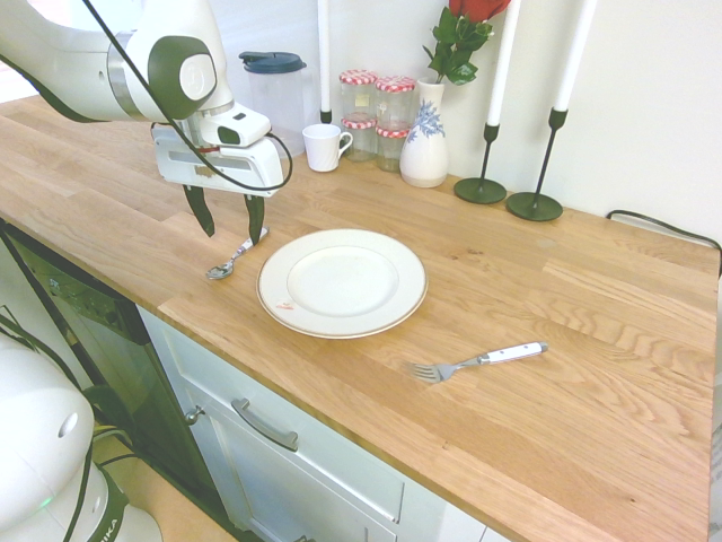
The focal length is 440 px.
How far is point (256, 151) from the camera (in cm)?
58.9
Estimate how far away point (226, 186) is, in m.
0.648
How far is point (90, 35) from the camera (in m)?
0.469
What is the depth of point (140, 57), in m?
0.449
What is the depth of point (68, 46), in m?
0.463
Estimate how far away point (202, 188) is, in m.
0.693
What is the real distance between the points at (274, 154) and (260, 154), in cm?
3.1
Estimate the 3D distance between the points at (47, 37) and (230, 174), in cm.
24.6
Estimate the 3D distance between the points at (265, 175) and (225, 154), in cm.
6.5
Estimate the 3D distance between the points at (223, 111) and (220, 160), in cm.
7.3
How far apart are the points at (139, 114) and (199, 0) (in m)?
0.154
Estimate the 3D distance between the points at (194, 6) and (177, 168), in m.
0.231
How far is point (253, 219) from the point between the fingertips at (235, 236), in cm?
7.1
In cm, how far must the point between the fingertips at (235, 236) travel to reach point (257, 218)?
7.1
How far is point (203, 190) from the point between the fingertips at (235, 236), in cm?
8.7
